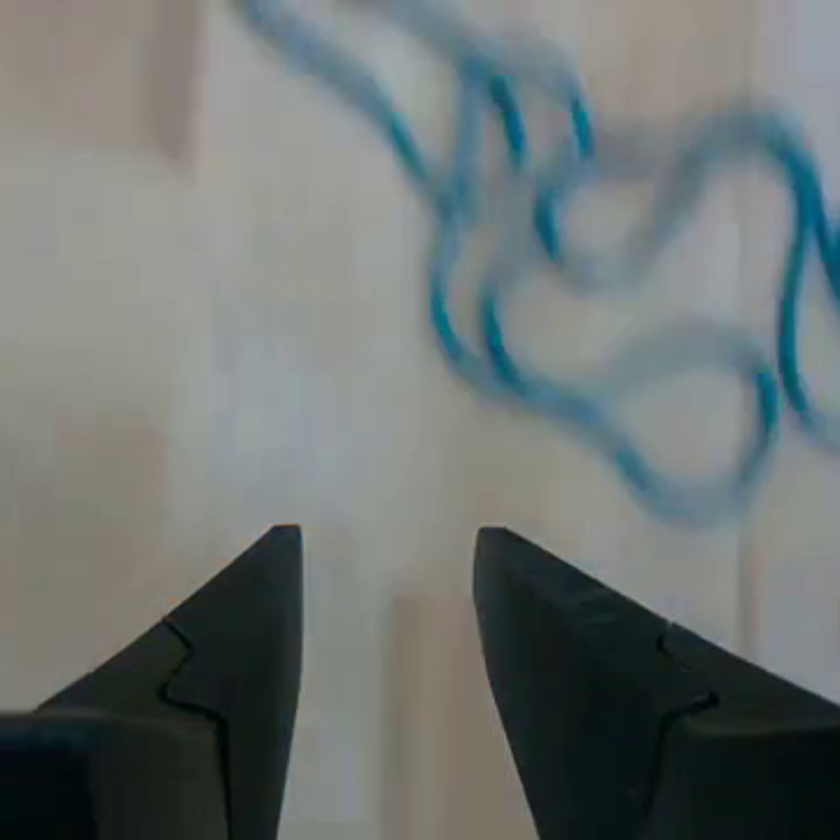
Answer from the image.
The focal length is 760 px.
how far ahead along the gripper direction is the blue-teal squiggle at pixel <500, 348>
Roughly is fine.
0.06 m.
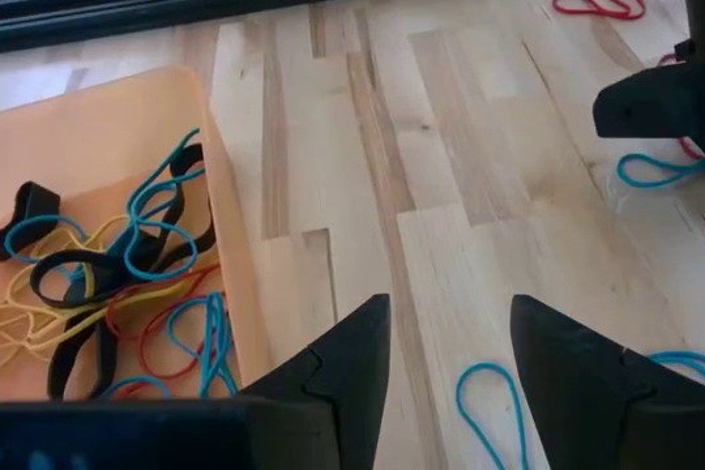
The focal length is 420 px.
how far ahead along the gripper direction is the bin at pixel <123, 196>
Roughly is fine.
0.19 m.
